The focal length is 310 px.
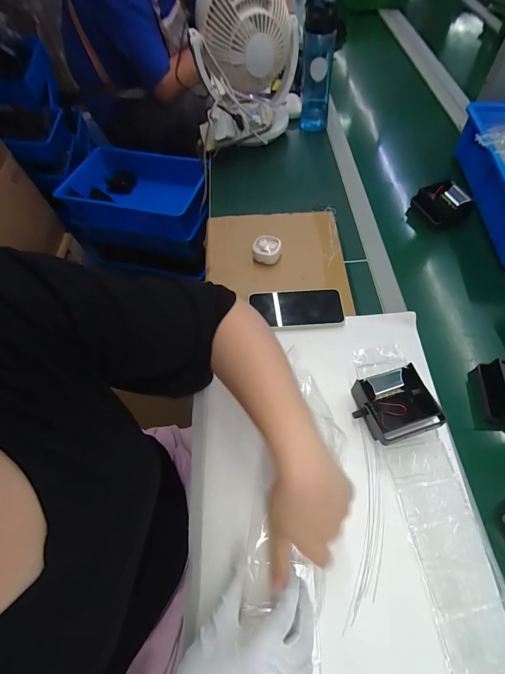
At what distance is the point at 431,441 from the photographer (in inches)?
15.62

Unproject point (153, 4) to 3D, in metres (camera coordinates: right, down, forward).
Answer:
(-0.354, -1.234, 1.356)

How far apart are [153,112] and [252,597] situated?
66.74 inches

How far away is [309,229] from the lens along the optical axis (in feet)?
2.10

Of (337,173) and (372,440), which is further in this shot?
(337,173)

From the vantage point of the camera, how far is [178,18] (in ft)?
5.21

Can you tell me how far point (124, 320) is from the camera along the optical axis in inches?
11.29

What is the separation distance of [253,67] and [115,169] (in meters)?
0.69

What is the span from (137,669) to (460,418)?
0.55 m

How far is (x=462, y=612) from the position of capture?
29.4cm

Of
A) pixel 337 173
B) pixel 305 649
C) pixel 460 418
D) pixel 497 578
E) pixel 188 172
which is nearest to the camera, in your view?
pixel 305 649

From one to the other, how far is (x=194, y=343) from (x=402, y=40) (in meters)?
1.73

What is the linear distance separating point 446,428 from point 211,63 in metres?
0.97

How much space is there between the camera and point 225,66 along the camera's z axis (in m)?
0.81

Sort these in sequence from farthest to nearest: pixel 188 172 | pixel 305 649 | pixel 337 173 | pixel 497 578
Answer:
pixel 188 172 → pixel 337 173 → pixel 497 578 → pixel 305 649

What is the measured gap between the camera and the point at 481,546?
32.6 cm

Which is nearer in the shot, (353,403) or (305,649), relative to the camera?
(305,649)

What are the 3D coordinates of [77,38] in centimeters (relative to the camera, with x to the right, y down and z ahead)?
(-72.1, -123.8, 153.9)

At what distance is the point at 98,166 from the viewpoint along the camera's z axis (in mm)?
1291

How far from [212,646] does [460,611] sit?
0.27 meters

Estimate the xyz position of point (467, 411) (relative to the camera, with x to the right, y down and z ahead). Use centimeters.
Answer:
(32.2, 11.5, 42.8)

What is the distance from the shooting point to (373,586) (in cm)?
32.3

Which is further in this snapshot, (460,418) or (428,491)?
(460,418)
